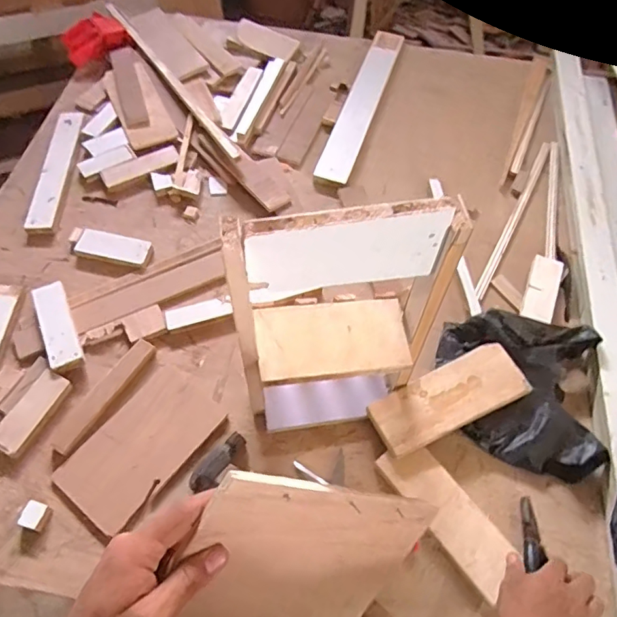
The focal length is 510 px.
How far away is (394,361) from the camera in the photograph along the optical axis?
59.0 centimetres

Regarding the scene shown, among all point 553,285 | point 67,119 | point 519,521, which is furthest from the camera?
point 67,119

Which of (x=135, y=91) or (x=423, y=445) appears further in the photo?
(x=135, y=91)

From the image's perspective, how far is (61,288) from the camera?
806 millimetres

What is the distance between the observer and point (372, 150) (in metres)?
1.002

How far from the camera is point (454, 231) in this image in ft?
1.455

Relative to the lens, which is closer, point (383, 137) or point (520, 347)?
point (520, 347)

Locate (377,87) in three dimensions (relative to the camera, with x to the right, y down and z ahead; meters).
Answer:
(0.149, -0.477, 1.091)

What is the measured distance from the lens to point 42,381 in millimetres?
724

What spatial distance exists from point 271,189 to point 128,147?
29.9 centimetres

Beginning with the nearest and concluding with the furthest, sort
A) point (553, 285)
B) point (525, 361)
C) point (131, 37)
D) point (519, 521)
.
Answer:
1. point (519, 521)
2. point (525, 361)
3. point (553, 285)
4. point (131, 37)

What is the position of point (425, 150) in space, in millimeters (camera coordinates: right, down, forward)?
(233, -315, 1011)

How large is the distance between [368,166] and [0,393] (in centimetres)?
73.0

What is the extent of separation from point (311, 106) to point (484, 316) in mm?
584

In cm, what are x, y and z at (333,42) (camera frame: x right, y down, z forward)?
(5.8, -61.5, 116.9)

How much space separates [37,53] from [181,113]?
1.485 meters

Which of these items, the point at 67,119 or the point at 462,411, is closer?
the point at 462,411

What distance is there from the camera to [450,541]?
639 millimetres

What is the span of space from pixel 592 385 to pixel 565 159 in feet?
1.575

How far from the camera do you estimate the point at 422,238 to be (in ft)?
1.476

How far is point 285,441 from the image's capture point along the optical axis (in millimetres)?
705

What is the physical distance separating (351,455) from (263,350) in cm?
23.0

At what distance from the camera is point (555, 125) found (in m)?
1.052
